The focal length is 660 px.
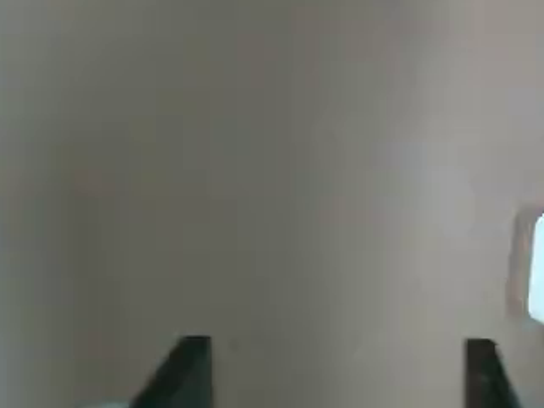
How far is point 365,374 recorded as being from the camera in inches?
17.88

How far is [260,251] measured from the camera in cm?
41.5

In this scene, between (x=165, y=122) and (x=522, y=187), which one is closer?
(x=165, y=122)

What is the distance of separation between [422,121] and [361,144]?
0.05m

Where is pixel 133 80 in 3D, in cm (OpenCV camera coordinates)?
(-7.5, -6.9, 37.4)

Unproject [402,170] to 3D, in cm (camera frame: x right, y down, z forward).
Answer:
(8.7, -2.3, 43.4)

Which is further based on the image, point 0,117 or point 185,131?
point 185,131

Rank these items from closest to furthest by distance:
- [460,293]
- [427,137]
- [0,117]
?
[0,117] < [427,137] < [460,293]

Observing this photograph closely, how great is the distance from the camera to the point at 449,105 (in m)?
0.43

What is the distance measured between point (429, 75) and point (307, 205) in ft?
0.39

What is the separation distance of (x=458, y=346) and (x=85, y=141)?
0.29 m

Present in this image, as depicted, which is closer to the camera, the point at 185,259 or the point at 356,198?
the point at 185,259

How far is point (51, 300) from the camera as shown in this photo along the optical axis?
15.12 inches

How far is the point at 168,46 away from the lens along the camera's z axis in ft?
1.23

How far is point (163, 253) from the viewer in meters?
0.40

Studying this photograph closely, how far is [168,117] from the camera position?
383 millimetres

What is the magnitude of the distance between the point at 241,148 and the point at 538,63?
227 mm

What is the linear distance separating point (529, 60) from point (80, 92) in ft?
0.99

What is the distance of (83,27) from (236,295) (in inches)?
6.97

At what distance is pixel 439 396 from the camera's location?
1.566ft

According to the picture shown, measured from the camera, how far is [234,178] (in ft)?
1.31

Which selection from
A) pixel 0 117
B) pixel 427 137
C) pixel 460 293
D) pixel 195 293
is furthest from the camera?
pixel 460 293

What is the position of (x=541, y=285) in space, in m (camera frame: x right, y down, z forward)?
(0.198, 0.061, 0.466)
